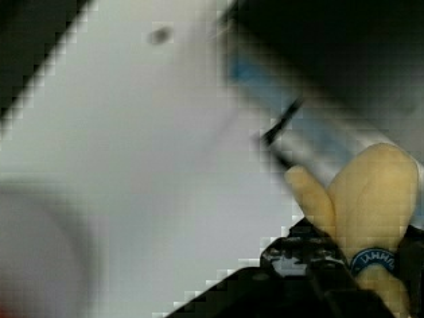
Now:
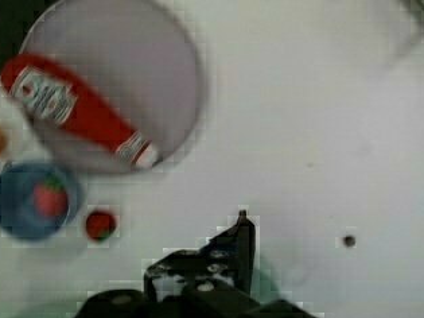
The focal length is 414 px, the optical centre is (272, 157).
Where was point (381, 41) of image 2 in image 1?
out of view
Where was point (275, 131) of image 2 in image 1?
out of view
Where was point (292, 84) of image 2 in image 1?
out of view
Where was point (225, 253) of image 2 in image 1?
on the gripper
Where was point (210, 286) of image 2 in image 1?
on the gripper
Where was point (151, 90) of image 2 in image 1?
out of view
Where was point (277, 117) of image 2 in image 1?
out of view
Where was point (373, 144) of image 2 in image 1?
out of view
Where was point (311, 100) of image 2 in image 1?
out of view
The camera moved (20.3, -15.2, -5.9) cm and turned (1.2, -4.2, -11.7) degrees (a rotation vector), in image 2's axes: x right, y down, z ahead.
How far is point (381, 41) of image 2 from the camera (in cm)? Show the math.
Match in image 1: out of view, so can't triangulate
Depth by eye ~ 60.0 cm
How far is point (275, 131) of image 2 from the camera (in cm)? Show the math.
Match in image 1: out of view, so can't triangulate
Depth by eye ~ 61.2 cm
